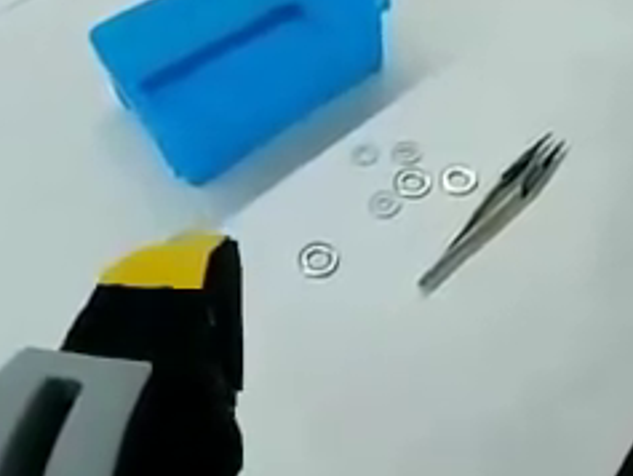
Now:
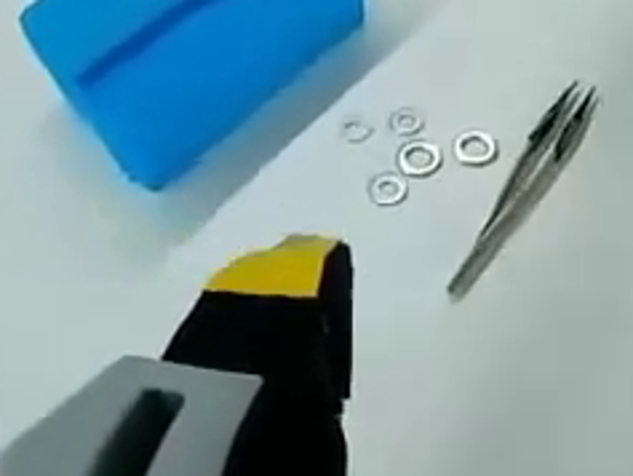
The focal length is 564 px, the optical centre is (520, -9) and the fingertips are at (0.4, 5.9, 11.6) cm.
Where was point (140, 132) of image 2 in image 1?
[189, 136]
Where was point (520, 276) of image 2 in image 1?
[483, 287]
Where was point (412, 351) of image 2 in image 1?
[383, 335]
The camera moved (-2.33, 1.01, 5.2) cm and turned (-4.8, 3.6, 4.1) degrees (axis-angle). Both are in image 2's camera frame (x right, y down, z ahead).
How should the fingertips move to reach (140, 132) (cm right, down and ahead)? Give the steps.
Match in image 1: (189, 136)
Lens distortion: too large to triangulate
Depth by eye ≈ 17.8 cm
Right of the camera ≈ -14.8 cm
Down from the camera ≈ 5.5 cm
From the fingertips = (right, down, depth) - fingertips = (-14.8, 5.5, 17.8) - (0.4, 5.9, 11.6) = (-15.2, -0.4, 6.2) cm
Between the fingers? no
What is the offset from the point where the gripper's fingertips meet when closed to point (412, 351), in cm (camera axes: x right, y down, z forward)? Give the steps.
Match in image 1: (383, 335)
Lens distortion: too large to triangulate
Depth by eye ≈ 15.7 cm
Right of the camera ≈ -3.6 cm
Down from the camera ≈ 11.9 cm
From the fingertips = (right, down, depth) - fingertips = (-3.6, 11.9, 15.7) - (0.4, 5.9, 11.6) = (-4.0, 6.0, 4.1) cm
Between the fingers? no
